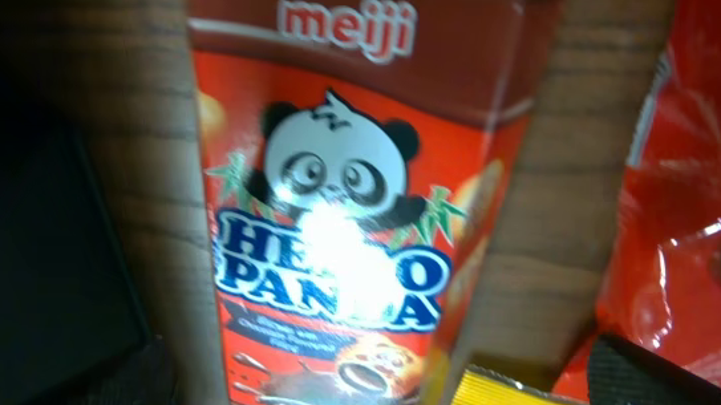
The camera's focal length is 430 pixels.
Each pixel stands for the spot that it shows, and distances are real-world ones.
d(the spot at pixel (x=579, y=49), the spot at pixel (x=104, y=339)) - 18 cm
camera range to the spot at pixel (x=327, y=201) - 10 cm
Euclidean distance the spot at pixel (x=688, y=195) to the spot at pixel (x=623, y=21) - 5 cm
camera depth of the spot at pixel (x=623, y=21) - 10 cm
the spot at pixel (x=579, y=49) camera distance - 11 cm
